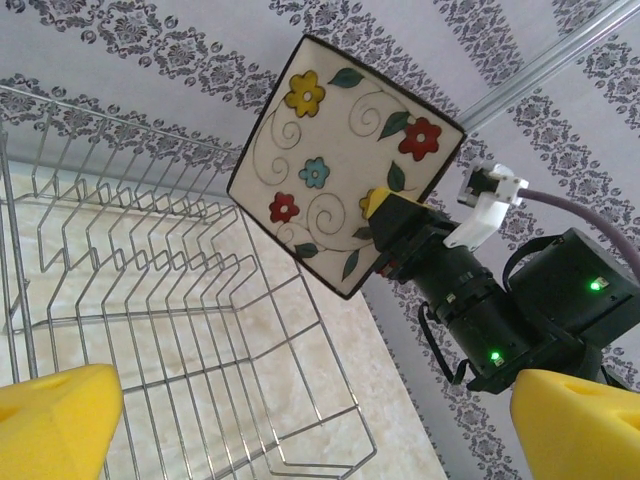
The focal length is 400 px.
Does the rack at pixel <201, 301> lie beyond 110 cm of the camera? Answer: No
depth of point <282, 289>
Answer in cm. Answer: 68.7 cm
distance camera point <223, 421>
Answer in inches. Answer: 18.7 in
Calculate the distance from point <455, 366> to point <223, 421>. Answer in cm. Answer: 53.6 cm
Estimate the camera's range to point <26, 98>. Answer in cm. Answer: 41.5 cm
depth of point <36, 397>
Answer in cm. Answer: 7.3 cm
